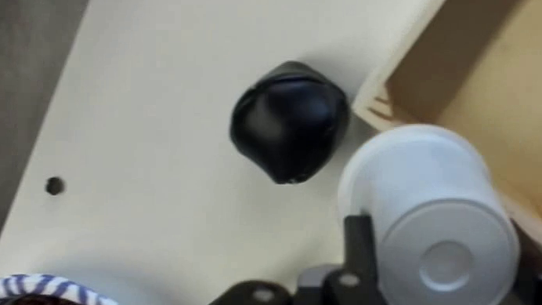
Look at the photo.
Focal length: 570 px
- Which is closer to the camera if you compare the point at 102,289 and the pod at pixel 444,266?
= pod at pixel 444,266
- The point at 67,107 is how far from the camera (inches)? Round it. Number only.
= 14
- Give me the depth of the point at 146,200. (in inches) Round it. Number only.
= 14
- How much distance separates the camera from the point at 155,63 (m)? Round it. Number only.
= 0.33
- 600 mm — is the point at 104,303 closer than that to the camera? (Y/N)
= Y
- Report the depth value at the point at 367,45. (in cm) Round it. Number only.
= 30
